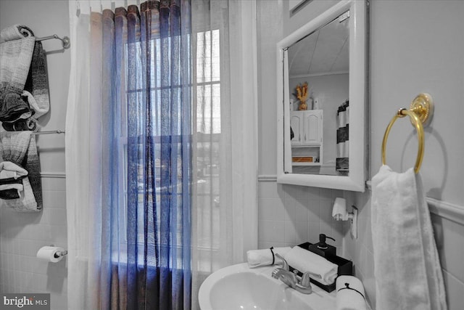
the white toilet paper roll at (50, 253) measured length (m) = 0.11
farther item, the patterned towel at (38, 83) vs the white hand towel at (312, 264) = patterned towel
real distance the patterned towel at (38, 83) to the white toilet paper roll at (50, 253) (m) = 0.75
